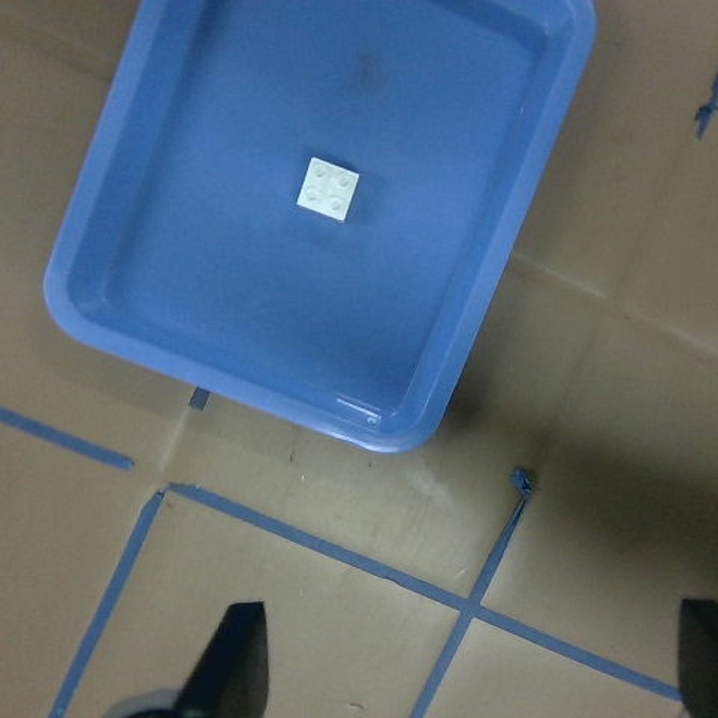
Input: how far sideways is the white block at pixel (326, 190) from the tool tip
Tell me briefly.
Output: 77 mm left.
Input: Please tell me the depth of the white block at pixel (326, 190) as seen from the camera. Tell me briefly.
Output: It's 466 mm away.
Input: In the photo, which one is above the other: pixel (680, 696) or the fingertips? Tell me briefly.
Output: The fingertips appear above pixel (680, 696) in the photo.
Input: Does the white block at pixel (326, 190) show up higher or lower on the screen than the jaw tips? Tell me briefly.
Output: The white block at pixel (326, 190) is higher in the camera image.
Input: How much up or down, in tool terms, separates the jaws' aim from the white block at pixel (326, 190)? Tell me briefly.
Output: Target offset 139 mm up.
